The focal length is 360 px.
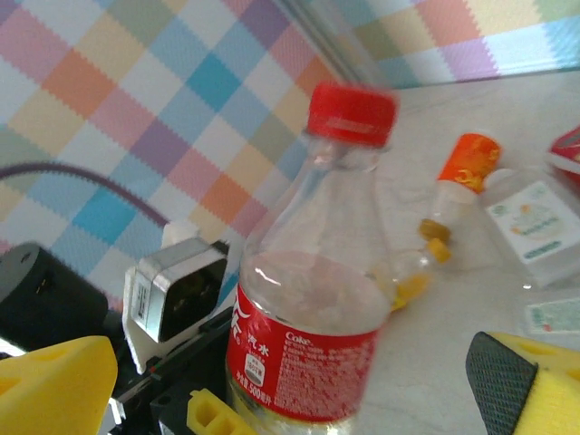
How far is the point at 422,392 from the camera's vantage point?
0.383 m

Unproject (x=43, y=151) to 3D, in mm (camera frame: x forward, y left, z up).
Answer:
(621, 426, 118)

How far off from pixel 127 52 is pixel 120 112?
0.359 feet

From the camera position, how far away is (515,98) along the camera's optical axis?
0.534m

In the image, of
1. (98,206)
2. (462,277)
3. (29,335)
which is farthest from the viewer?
(98,206)

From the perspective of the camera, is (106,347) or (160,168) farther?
(160,168)

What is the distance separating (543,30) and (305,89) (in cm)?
46.0

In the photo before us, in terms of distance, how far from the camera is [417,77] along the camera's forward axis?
72.4cm

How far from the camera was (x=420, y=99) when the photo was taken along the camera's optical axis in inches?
27.86

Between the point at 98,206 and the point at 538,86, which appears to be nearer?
the point at 538,86

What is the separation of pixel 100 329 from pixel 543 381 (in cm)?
23.1

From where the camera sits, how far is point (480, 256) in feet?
1.402

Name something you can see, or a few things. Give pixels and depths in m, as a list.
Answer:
- white label (535, 217): 0.355 m

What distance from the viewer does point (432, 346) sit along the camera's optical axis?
405 mm

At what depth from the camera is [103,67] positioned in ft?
2.075

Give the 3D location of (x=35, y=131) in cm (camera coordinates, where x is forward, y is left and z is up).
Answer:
(60.9, 43.2, 15.0)

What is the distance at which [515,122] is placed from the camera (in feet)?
1.665

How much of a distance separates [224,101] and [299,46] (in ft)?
0.710
